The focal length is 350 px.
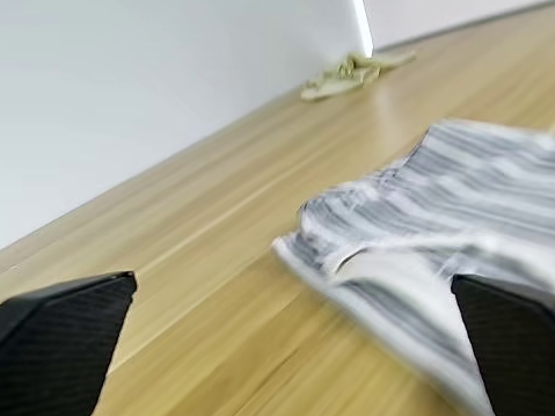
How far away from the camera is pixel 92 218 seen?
23.72 inches

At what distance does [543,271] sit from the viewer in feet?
0.581

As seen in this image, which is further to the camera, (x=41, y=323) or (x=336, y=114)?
(x=336, y=114)

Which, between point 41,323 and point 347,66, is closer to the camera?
point 41,323

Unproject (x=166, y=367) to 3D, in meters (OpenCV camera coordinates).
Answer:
(-0.073, 0.105, 0.225)

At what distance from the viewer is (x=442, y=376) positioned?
0.498 feet

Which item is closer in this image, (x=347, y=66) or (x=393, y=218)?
(x=393, y=218)

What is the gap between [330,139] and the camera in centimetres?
50.9

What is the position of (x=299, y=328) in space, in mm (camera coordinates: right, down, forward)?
(14, 75, 212)

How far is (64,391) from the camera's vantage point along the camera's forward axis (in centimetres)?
6.6

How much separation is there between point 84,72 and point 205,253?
1.590 ft

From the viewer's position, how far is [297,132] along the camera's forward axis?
0.610 metres

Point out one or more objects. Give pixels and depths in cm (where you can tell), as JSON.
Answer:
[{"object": "small beige scrap", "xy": [357, 71], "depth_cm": 81.9}, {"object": "shirt", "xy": [513, 218]}]

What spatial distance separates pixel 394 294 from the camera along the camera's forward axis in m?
0.195

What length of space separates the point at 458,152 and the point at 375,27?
83.6 centimetres

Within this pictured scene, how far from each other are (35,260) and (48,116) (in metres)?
0.255

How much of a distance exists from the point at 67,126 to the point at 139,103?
13.4cm

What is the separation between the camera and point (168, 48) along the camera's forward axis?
72.3 cm
